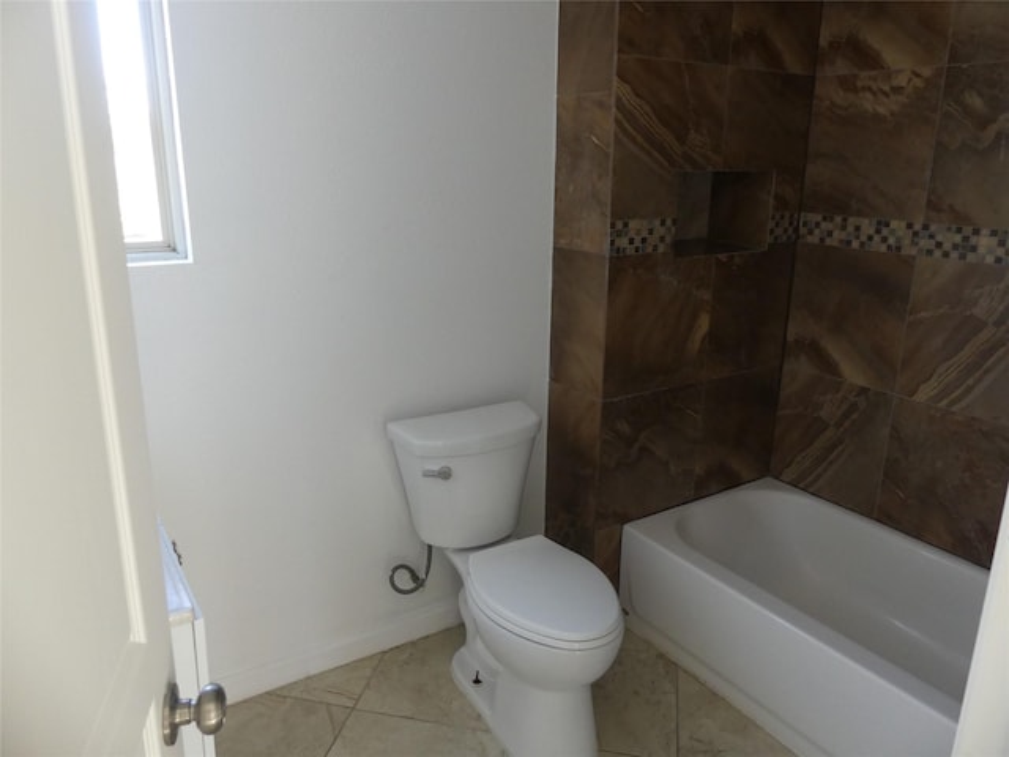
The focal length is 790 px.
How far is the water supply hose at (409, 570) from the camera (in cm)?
244.5
